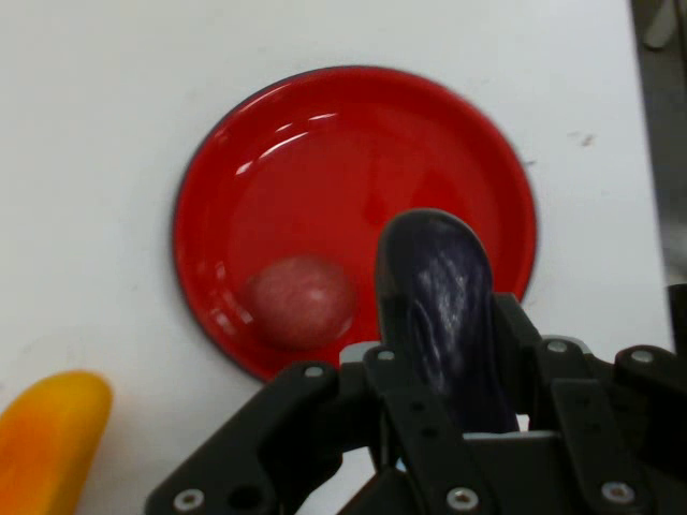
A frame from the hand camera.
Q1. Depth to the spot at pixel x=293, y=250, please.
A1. I'd say 45.1 cm.

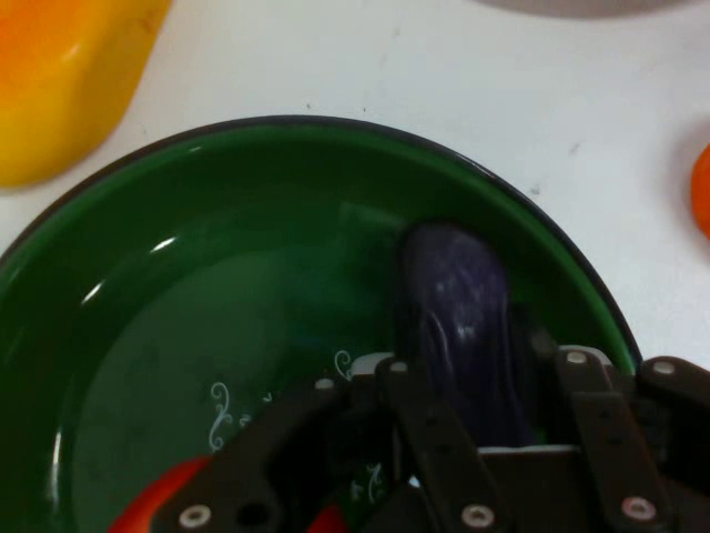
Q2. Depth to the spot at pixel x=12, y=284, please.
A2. I'd say 20.9 cm.

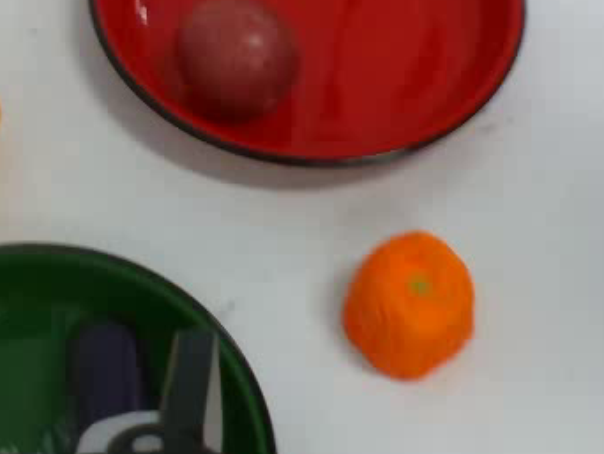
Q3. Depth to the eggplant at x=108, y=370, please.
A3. I'd say 45.7 cm.

